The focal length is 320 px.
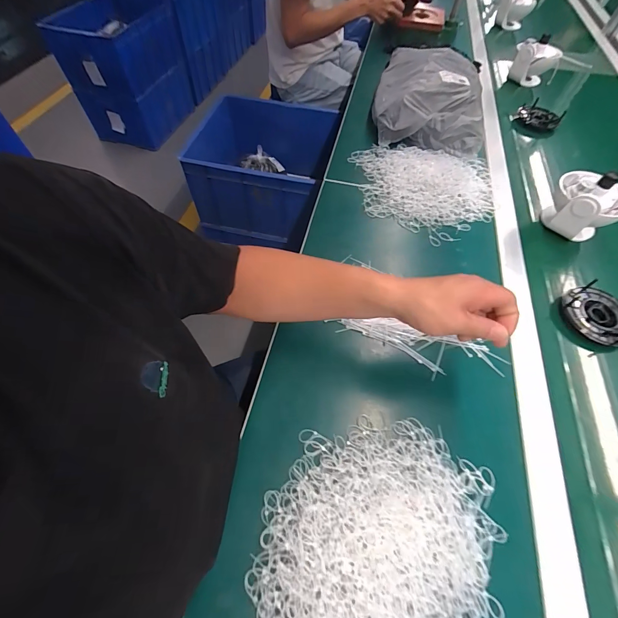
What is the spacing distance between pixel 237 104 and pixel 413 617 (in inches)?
54.13

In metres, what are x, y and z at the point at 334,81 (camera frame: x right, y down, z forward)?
(0.097, -0.868, 1.158)

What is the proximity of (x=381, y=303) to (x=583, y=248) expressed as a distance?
0.502m

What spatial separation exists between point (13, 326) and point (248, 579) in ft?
1.086

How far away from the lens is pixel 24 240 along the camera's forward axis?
17.9cm

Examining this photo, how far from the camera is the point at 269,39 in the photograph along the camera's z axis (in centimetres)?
112.5

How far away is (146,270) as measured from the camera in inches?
9.87

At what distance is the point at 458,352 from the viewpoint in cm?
48.4

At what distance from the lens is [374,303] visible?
14.05 inches

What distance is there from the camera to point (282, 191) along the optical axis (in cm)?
96.3

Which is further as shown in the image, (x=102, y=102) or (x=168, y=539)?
(x=102, y=102)

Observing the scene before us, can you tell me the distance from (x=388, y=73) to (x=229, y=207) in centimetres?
61.3

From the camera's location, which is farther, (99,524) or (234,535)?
(234,535)

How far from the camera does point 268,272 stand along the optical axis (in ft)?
1.264

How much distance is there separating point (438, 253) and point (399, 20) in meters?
0.953

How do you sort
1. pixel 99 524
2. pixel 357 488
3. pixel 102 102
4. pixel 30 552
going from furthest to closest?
1. pixel 102 102
2. pixel 357 488
3. pixel 99 524
4. pixel 30 552

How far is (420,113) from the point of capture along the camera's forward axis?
0.695 metres

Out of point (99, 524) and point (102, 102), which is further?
point (102, 102)

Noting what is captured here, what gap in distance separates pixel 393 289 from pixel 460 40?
123.7 cm

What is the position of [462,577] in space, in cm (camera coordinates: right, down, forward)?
(15.1, 26.1, 34.0)

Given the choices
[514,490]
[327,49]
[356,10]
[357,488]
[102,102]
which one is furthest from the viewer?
[102,102]

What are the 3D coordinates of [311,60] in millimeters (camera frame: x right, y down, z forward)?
(10, -930, 1129)

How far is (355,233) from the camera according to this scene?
602 mm
